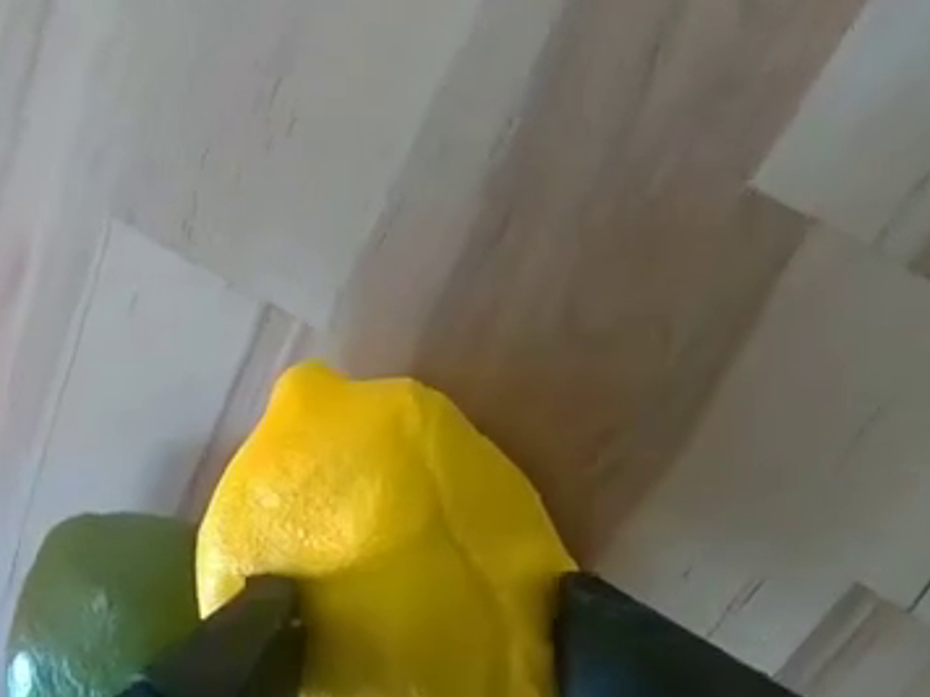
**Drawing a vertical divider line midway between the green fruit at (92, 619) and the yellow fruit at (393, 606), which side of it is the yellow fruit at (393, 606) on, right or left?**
right

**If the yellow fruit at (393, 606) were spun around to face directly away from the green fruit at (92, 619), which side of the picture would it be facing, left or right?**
right

